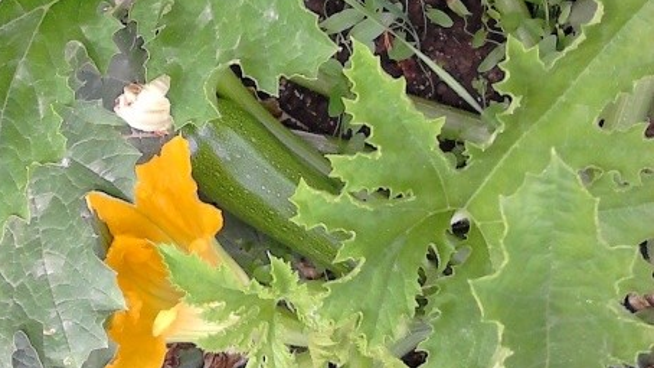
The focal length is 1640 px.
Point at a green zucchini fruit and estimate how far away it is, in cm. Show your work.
Location: (261, 178)
Endpoints: (213, 120), (342, 270)
Apparent span = √((342 − 213)² + (270 − 120)²) = 198 px
Real span ≈ 12.2 cm
Distance = focal length × real span / apparent span = 1640 × 12.2 / 198 = 101.1 cm
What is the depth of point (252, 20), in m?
0.855
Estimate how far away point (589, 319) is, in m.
0.773
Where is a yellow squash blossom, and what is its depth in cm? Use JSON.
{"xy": [147, 267], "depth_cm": 92.3}
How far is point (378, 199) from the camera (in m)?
0.849
